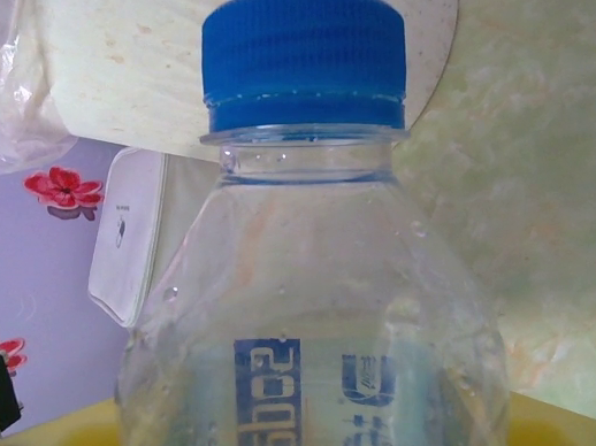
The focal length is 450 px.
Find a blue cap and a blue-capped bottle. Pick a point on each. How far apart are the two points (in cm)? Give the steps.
Blue cap: at (293, 56), depth ≈ 6.8 cm
Blue-capped bottle: at (316, 355), depth ≈ 6.4 cm
Difference across the image ≈ 4.5 cm
Depth difference = 6.8 − 6.4 = 0.4 cm
Straight-line distance = √(difference across the image² + depth difference²) = √(4.5² + 0.4²) = 4.5 cm
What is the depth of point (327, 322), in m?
0.07
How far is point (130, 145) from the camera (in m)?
0.28
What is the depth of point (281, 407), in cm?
6.3
